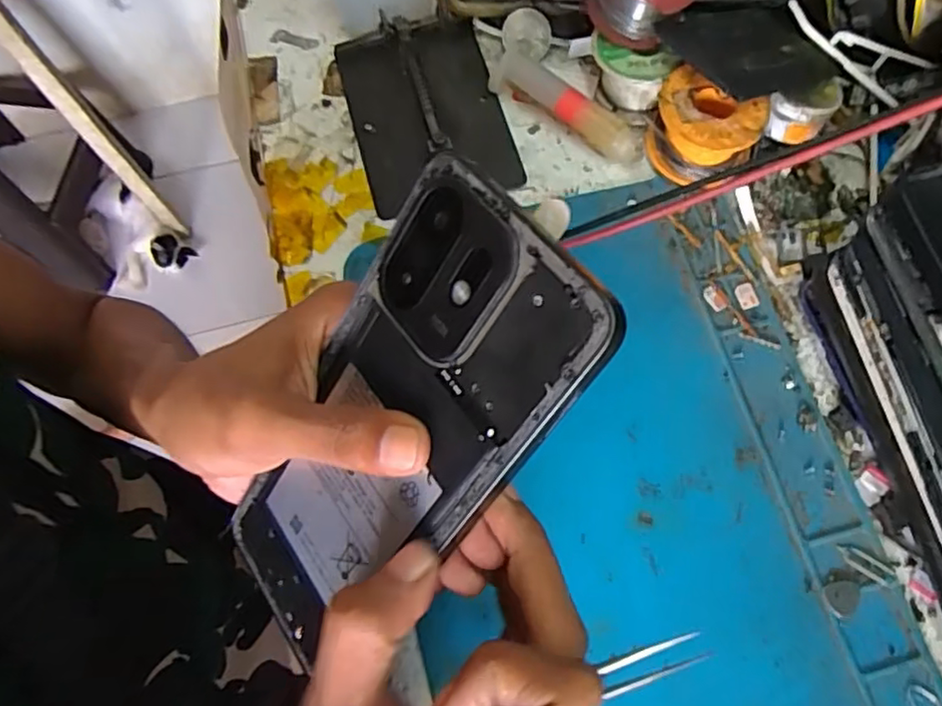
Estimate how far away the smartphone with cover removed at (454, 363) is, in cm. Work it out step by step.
Edge pixels: (543, 231), (257, 583)
Physical span ~ 13.5 cm
Span in the image = sqrt((543 - 257)**2 + (583 - 231)**2) = 454 px
Focal length ~ 630 px
Distance from the camera = focal length * physical span / span in the image = 630 * 13.5 / 454 = 18.7 cm
